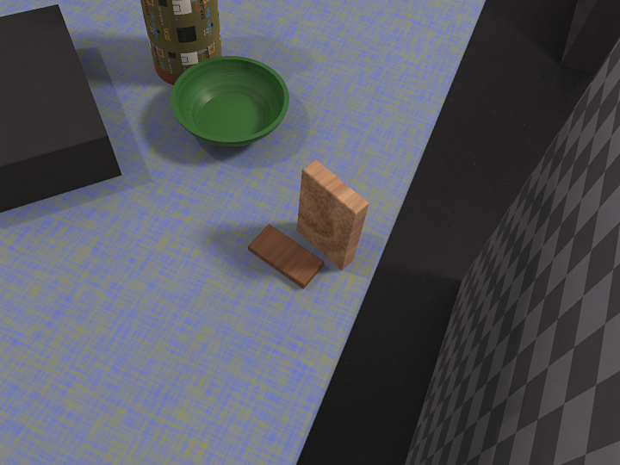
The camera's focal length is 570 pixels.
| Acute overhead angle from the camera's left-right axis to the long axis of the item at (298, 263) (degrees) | 37 |
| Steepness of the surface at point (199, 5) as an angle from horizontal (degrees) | 90 |
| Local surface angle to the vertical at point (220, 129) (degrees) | 90 |
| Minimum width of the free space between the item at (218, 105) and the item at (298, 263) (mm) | 72 |
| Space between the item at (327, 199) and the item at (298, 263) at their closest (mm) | 7 |
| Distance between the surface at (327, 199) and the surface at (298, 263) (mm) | 68 |
